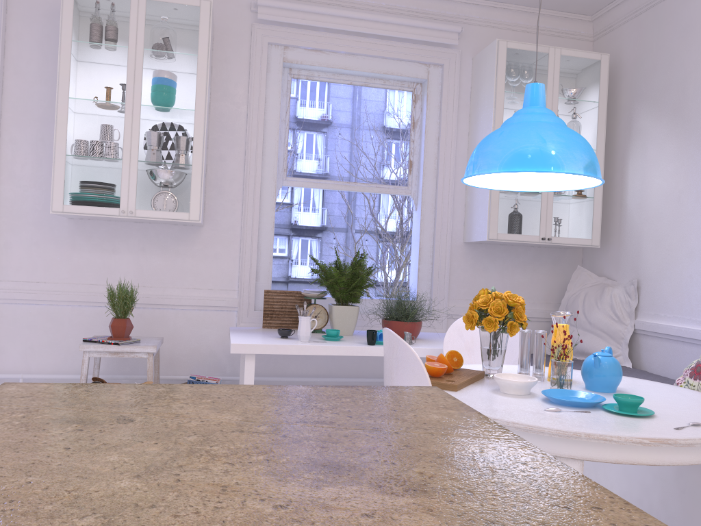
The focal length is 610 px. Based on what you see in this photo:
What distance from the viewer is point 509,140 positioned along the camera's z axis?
232 centimetres

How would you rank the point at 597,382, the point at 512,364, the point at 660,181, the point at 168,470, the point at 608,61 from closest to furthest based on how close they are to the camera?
the point at 168,470 < the point at 597,382 < the point at 512,364 < the point at 660,181 < the point at 608,61

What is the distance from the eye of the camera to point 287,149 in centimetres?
419

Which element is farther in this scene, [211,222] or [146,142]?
[211,222]

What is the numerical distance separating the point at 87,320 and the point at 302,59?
220 centimetres

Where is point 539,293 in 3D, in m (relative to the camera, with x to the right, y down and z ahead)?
(1.38, 0.22, 4.43)

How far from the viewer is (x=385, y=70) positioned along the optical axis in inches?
166

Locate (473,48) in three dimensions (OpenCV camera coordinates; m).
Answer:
(0.87, -1.52, 4.31)

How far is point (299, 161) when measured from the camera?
421 centimetres

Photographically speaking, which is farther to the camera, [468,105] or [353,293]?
[468,105]

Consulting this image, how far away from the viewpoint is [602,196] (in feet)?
14.1

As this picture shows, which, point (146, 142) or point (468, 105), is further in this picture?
point (468, 105)

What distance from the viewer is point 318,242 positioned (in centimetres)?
747

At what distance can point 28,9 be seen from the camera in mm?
3716

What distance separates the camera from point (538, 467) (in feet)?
2.00

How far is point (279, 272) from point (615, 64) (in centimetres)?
441

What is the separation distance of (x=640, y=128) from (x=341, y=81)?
2010mm

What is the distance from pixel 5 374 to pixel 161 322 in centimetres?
94

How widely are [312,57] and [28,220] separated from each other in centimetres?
209

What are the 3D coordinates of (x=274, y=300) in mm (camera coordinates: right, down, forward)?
(-464, 229, 3724)

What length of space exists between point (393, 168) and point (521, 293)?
129 centimetres

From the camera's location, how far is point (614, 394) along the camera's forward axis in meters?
1.88

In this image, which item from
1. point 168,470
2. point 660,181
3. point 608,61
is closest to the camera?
point 168,470
